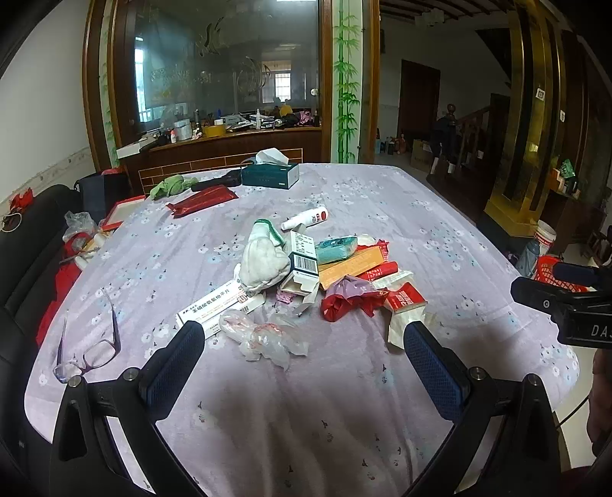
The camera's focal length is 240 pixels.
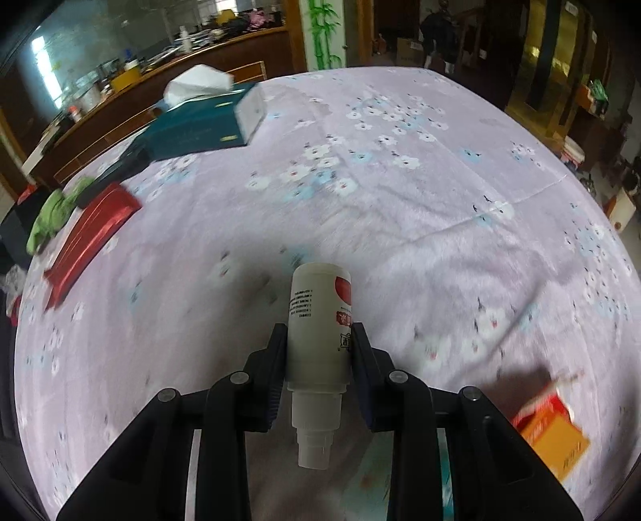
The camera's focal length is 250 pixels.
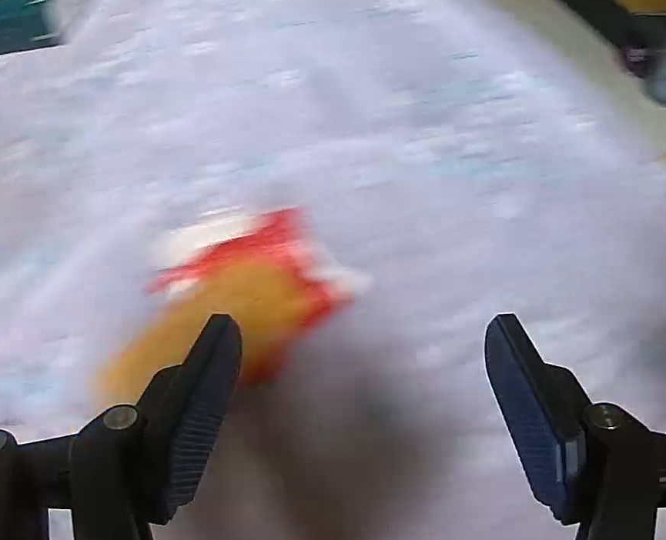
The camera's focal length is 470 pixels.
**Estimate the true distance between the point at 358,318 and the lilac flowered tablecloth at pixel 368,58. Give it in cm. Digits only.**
23.3

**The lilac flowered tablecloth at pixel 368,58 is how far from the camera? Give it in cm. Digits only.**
36.6

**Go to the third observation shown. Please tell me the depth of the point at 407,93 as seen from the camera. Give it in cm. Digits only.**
34.1

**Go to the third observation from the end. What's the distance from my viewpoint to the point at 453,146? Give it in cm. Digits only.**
254.2

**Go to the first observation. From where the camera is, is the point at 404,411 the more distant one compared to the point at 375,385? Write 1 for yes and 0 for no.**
0

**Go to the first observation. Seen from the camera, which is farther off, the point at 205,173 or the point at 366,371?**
point at 205,173

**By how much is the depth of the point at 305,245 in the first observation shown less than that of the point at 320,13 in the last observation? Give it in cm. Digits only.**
9.4

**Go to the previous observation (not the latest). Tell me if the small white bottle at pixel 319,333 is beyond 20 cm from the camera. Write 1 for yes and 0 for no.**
0

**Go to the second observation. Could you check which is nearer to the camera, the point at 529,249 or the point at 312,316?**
point at 312,316

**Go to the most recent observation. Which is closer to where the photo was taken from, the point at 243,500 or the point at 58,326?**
point at 243,500

